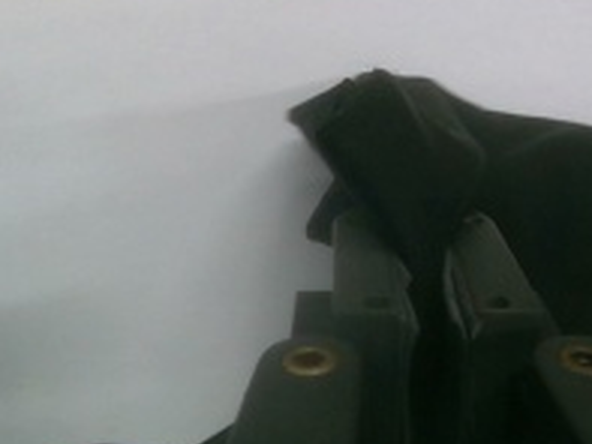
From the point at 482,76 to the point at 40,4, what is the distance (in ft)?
0.498

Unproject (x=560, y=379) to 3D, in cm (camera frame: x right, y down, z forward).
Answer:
(2.8, 1.7, 6.7)

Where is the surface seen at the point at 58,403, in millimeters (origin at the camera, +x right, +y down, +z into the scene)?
(-57, 44, 162)

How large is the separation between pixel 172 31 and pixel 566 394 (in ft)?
0.617

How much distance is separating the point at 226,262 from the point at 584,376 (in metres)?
0.128

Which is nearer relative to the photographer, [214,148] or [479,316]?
[479,316]

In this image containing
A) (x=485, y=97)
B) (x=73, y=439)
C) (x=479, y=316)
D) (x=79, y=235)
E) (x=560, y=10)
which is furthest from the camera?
(x=560, y=10)

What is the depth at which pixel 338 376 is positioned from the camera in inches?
2.75

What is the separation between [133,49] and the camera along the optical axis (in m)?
0.214

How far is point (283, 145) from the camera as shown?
0.206m

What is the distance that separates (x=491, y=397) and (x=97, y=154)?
14.8 centimetres

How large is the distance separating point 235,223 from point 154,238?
23mm

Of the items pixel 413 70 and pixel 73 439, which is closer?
pixel 73 439

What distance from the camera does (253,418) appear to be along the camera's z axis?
6.4 centimetres

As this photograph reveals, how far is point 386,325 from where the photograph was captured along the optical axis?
81mm

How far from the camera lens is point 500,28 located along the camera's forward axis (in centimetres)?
24.5

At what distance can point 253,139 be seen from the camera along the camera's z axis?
205 millimetres

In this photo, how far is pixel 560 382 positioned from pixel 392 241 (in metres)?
0.038

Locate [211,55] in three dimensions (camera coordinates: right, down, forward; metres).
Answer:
(-0.027, -0.055, 0.218)

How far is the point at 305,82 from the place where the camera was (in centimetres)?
21.9

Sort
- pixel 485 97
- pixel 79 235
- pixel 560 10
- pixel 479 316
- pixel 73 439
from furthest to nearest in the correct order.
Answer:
pixel 560 10, pixel 485 97, pixel 79 235, pixel 73 439, pixel 479 316

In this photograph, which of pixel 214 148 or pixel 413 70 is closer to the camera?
pixel 214 148

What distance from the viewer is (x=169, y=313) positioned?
0.578 feet
